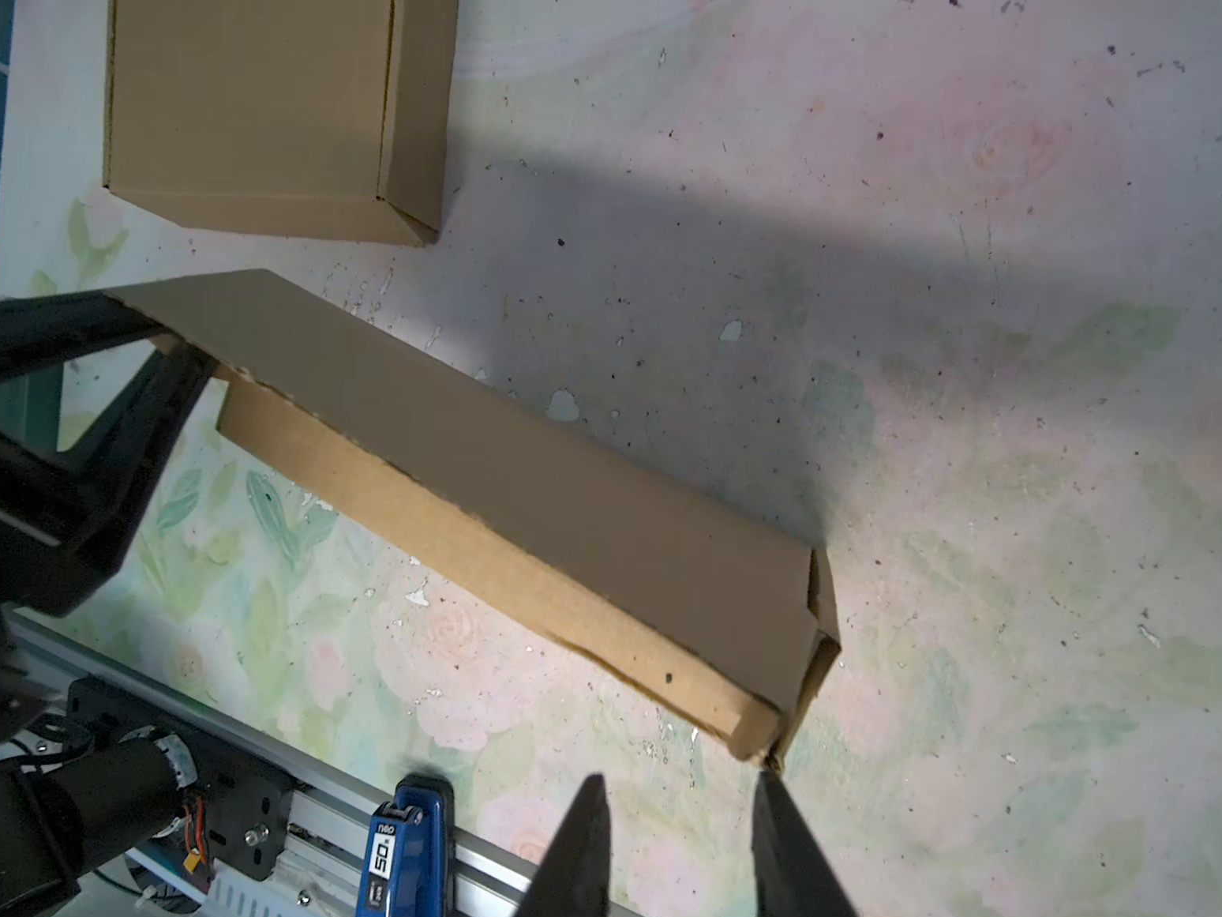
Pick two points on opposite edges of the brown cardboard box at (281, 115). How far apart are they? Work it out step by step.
Physical span ≈ 20.3 cm
Edge pixels: (106, 108), (445, 123)
Span in the image = √((445 - 106)² + (123 - 108)²) = 339 px
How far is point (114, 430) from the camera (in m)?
0.15
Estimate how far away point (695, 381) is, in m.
0.28
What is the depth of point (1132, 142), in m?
0.23
